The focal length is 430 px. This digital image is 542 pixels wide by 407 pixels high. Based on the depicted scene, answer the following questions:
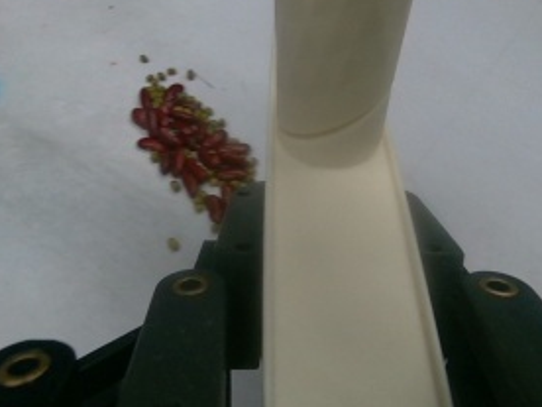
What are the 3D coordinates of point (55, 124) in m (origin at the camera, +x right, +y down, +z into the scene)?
(-0.110, -0.040, 0.222)

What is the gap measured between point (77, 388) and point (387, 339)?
0.05m

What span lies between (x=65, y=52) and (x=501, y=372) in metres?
0.28

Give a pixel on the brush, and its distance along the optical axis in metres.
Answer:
[342,295], 0.075 metres

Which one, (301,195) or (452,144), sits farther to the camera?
(452,144)

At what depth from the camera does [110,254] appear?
0.18 m

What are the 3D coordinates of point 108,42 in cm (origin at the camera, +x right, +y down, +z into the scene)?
(-10.0, -10.0, 26.8)

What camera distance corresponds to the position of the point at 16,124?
0.22 metres

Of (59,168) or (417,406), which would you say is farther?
(59,168)

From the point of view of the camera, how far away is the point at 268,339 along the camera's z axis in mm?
71

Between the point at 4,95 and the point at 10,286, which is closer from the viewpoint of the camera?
the point at 10,286

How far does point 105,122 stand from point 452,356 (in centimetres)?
20.5

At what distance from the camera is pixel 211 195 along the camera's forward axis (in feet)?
0.66

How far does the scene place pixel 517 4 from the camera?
342 mm

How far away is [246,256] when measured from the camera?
83 mm

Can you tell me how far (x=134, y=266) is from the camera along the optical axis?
17.7 cm

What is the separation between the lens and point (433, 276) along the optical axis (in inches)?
3.10

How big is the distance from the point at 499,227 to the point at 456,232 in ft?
0.08
